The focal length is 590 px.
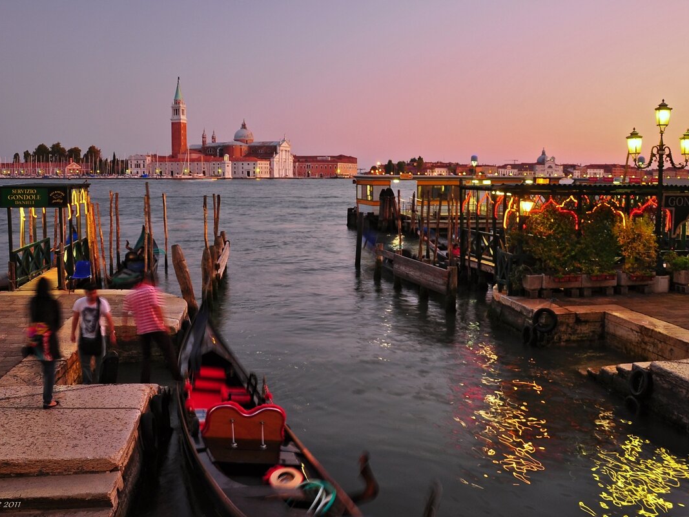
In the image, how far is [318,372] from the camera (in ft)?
26.9

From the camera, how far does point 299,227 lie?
36.0 meters

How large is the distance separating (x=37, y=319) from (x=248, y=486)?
6.80 feet

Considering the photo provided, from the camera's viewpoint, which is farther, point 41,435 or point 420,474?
point 420,474

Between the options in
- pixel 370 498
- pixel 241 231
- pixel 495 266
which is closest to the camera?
pixel 370 498

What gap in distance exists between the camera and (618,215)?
9.51m

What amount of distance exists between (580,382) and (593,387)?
210 millimetres

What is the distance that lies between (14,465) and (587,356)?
6.83 meters

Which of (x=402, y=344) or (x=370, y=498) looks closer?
(x=370, y=498)

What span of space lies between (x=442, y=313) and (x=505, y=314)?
2374 mm

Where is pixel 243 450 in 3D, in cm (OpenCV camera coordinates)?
(-74, 140, 433)

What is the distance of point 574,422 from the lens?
6.20 metres

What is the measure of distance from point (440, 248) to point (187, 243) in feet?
43.3

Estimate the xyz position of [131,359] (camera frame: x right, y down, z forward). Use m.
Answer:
(-2.78, 1.32, 7.73)

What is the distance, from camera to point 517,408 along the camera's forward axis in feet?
22.0

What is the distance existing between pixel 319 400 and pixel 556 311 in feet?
11.9

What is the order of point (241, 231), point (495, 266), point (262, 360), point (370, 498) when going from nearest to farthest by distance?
1. point (370, 498)
2. point (262, 360)
3. point (495, 266)
4. point (241, 231)

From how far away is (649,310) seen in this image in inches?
322

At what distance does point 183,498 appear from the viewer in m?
4.81

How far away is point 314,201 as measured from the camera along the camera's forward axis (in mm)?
66422

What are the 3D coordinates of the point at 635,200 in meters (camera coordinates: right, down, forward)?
(5.39, -1.08, 11.01)

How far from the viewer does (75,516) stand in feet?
11.5

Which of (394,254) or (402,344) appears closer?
(402,344)
